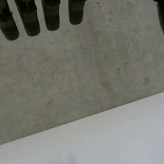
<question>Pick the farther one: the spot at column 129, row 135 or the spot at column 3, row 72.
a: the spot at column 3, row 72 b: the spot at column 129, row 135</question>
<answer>a</answer>
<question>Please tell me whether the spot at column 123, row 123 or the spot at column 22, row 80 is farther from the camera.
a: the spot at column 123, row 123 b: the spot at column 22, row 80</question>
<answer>b</answer>
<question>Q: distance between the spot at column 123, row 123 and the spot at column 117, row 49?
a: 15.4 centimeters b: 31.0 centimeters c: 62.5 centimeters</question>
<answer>b</answer>
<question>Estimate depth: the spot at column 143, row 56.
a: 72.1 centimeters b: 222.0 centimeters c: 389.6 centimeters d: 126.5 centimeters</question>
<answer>a</answer>
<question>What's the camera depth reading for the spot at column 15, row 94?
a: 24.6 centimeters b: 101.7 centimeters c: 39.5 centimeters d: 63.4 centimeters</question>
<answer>d</answer>
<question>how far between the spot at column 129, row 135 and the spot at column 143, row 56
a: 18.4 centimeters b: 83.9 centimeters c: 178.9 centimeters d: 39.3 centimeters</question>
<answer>d</answer>
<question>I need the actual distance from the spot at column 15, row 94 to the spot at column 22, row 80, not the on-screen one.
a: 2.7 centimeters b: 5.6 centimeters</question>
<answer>b</answer>
